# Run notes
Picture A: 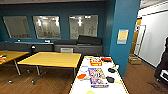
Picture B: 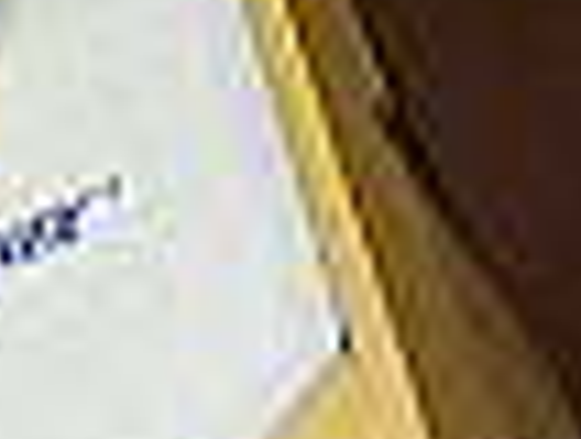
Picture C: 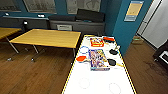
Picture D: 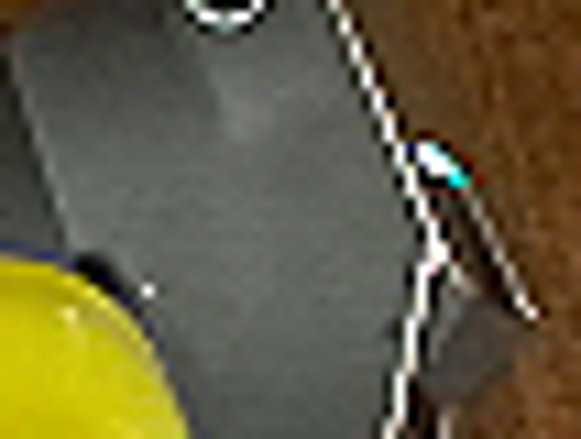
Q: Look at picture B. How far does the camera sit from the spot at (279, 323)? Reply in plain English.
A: Close to 0.331 m.
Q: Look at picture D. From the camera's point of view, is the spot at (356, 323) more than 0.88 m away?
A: no
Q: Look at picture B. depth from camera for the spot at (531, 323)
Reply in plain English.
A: Roughly 1.073 m.
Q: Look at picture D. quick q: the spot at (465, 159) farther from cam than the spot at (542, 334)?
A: no
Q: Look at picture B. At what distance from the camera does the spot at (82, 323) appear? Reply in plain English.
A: It's roughly 0.360 m from the lens.
